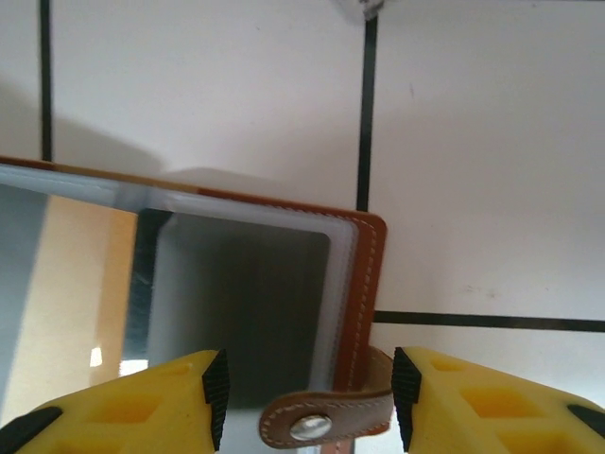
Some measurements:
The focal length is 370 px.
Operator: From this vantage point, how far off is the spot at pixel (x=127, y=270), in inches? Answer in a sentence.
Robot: The range from the camera to the spot at pixel (x=127, y=270) is 4.2 inches.
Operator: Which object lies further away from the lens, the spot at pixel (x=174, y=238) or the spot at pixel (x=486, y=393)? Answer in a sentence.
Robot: As for the spot at pixel (x=174, y=238) and the spot at pixel (x=486, y=393), the farther away is the spot at pixel (x=174, y=238).
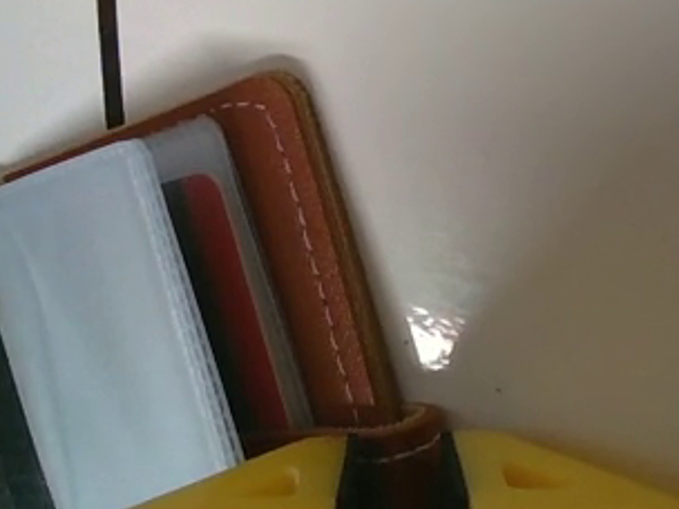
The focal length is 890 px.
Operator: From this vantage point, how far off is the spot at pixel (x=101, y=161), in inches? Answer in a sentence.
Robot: The range from the camera to the spot at pixel (x=101, y=161) is 4.0 inches.
